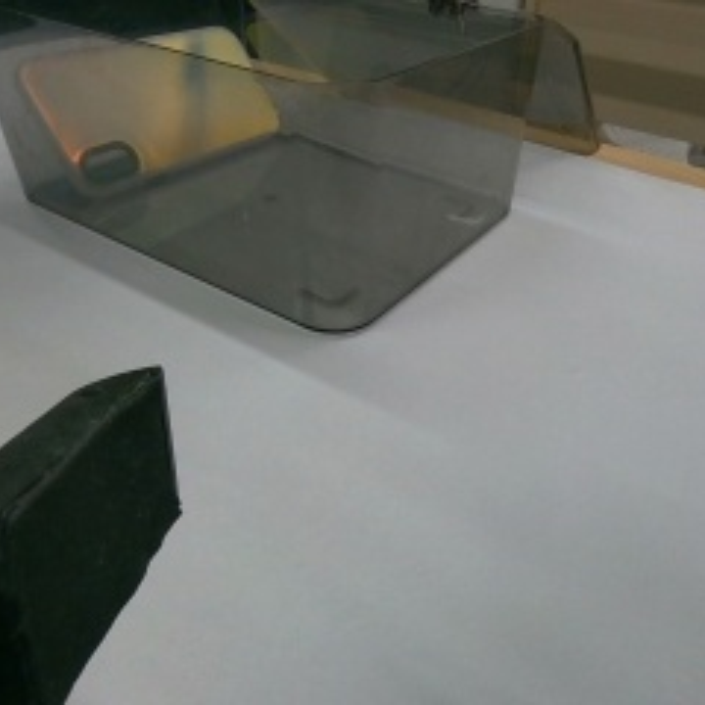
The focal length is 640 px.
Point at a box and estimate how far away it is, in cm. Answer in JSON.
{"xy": [277, 139], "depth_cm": 21.2}
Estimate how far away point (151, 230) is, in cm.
28.4
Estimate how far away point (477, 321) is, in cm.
27.1
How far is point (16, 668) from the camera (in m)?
0.060
